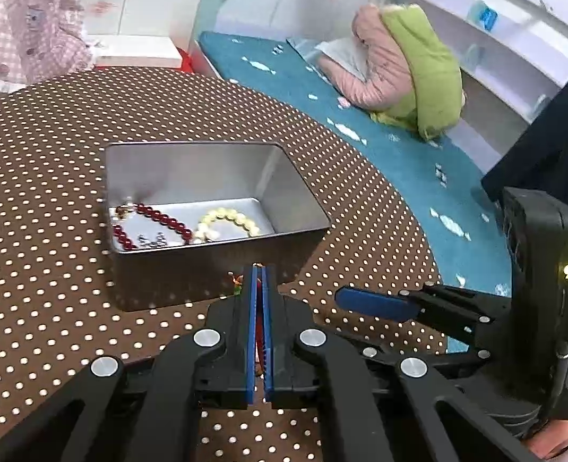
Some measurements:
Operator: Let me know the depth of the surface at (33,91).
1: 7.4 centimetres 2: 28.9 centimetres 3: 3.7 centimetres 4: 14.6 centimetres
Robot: 2
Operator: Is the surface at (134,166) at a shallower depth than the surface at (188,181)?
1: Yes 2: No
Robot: 1
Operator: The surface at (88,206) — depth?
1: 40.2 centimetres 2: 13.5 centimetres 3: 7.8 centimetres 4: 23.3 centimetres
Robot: 4
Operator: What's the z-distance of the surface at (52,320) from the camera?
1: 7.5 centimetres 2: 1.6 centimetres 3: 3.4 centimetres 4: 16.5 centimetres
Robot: 4
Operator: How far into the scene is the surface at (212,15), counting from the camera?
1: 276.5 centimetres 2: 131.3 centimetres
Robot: 2
